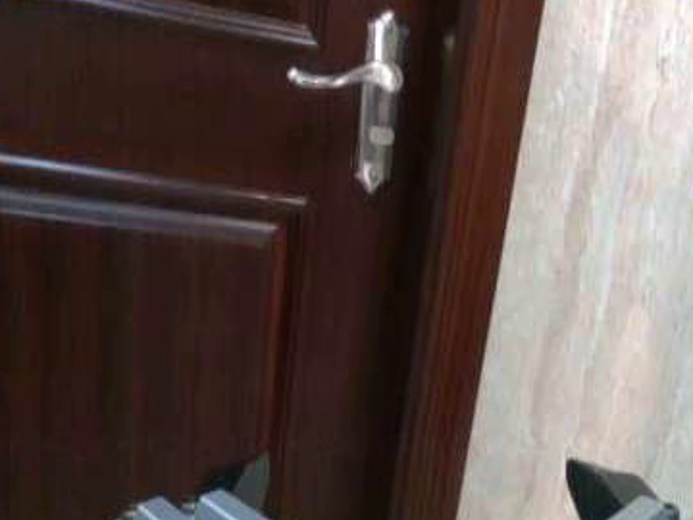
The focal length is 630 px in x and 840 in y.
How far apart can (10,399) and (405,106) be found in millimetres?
553

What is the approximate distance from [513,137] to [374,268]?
0.231 metres

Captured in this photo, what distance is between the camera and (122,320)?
78.7 centimetres

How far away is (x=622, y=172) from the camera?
2.305 feet

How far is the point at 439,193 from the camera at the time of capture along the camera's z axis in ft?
2.239

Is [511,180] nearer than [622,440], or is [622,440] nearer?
[511,180]

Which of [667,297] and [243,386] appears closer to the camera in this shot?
[667,297]

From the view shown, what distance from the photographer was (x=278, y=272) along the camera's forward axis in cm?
78.9

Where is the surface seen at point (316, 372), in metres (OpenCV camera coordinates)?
(-0.037, 0.110, 0.827)

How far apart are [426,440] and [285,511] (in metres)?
0.261

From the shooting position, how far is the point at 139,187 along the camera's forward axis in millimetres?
751

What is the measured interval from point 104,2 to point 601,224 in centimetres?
58.3

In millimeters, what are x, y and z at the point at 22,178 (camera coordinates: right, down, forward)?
(-365, -69, 738)

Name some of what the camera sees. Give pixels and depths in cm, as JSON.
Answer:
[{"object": "silver lever handle", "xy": [376, 78], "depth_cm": 73.1}]

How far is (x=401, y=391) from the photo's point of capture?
2.516 ft

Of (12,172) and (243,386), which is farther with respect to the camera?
(243,386)

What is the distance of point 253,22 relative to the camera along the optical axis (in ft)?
2.357

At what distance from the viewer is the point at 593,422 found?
775mm
